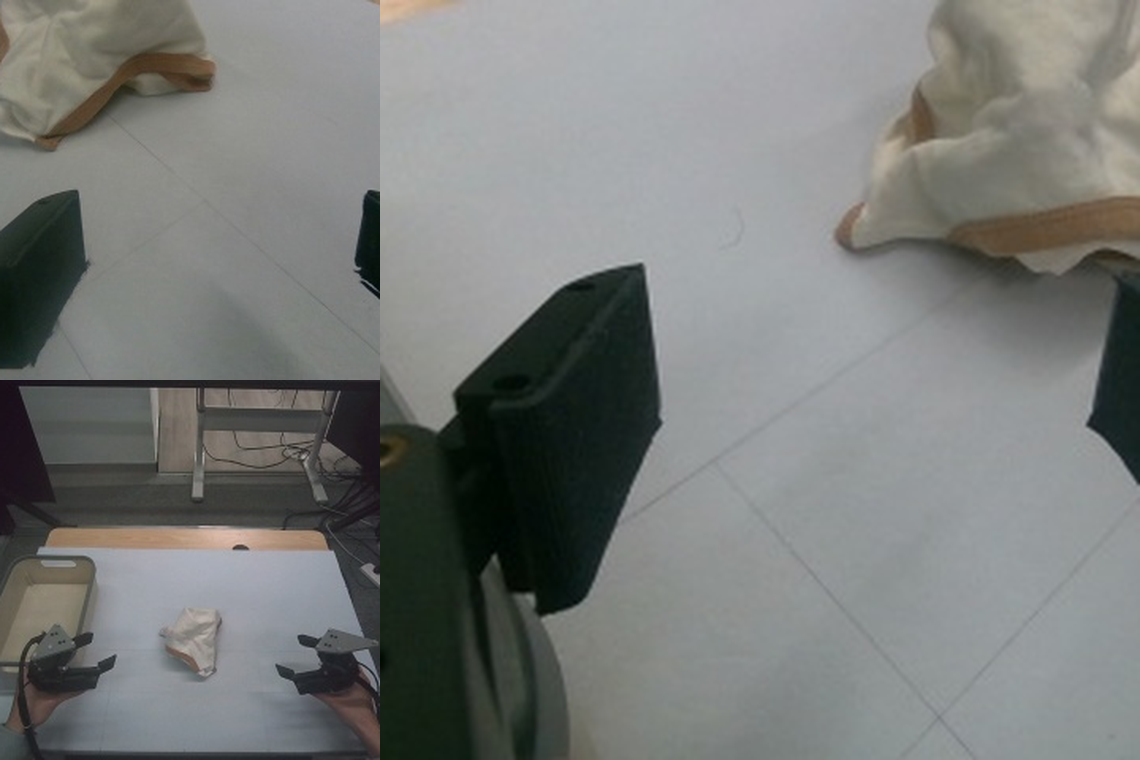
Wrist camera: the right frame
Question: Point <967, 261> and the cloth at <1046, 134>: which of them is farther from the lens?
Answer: point <967, 261>

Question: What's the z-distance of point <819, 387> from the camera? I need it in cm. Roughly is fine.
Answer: 22 cm

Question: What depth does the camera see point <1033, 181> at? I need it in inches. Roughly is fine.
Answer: 8 in

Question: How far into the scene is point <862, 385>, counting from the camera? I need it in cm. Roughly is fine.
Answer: 22 cm

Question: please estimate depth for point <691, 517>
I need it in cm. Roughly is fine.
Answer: 19 cm

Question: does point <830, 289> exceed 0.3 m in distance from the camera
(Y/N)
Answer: N

